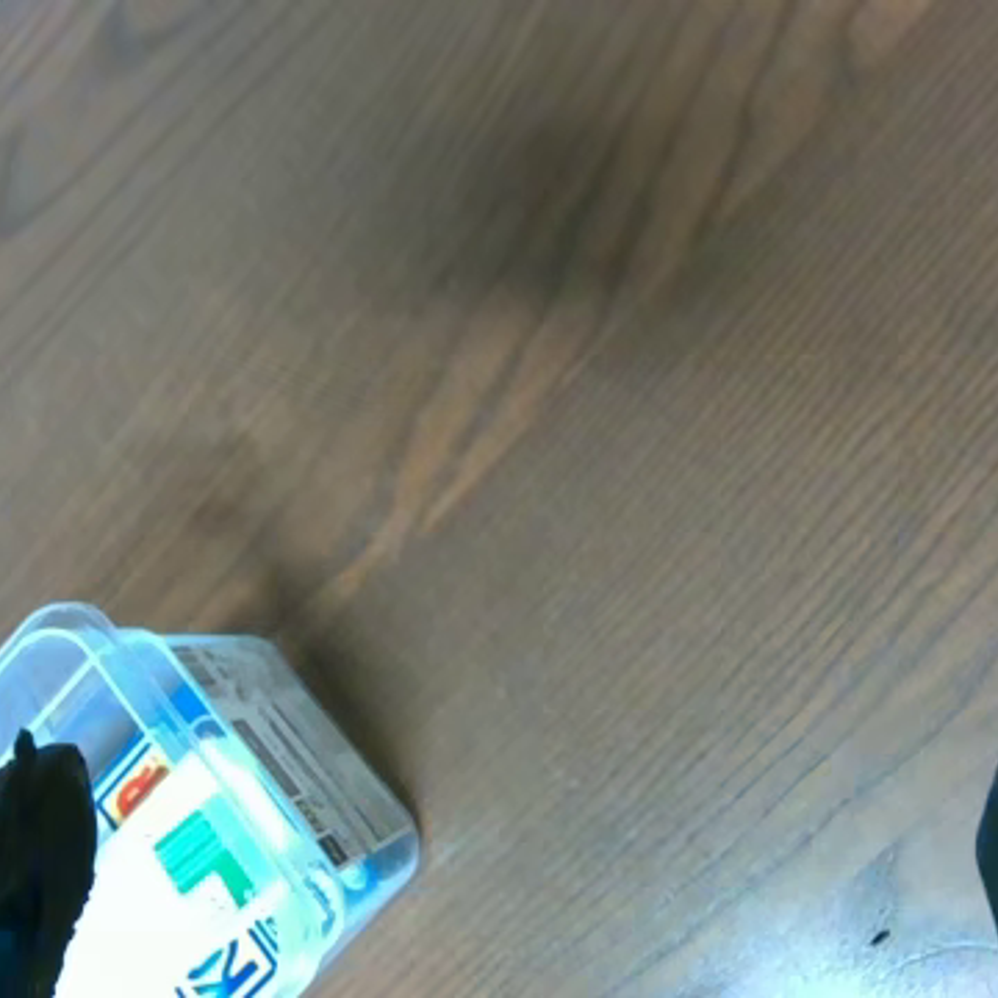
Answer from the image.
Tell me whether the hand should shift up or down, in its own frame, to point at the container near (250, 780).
Down
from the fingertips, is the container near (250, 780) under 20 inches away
Yes
